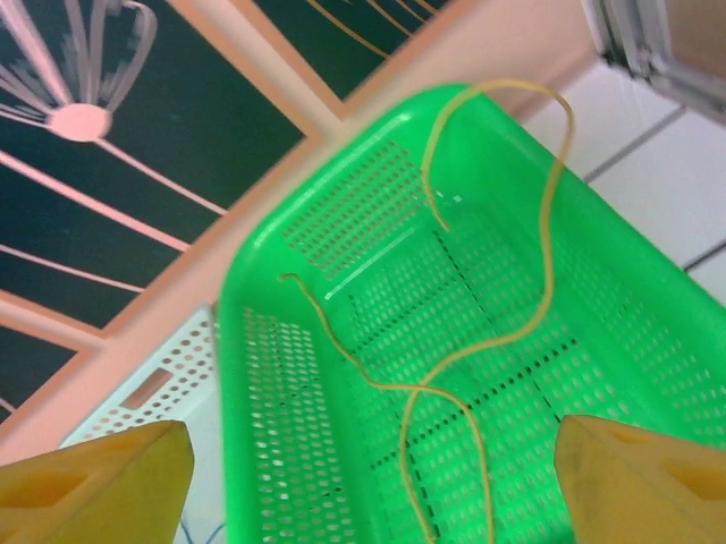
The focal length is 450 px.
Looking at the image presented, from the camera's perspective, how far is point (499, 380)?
0.977ft

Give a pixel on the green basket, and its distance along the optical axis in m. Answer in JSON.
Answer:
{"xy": [229, 341], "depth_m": 0.351}

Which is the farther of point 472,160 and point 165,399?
point 165,399

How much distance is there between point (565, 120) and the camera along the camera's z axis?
0.38 meters

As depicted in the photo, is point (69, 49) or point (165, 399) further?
point (165, 399)

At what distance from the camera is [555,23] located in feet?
1.26

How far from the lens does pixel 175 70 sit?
1.101ft

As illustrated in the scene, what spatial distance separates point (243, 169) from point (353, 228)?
11.2cm

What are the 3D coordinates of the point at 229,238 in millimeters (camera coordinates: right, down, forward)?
(-132, -38, 443)

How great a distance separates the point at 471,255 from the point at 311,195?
0.14m

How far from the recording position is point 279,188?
0.42 m

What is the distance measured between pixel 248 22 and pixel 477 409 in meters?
0.32

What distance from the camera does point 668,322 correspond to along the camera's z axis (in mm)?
178

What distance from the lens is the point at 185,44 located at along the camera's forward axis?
1.071 ft

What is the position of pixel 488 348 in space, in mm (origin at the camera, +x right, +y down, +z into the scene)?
(88, 50, 314)

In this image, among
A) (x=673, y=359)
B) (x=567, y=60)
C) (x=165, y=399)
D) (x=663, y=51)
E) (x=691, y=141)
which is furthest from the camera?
(x=165, y=399)

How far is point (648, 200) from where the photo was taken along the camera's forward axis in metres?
0.31

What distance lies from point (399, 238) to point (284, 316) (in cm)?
12.7
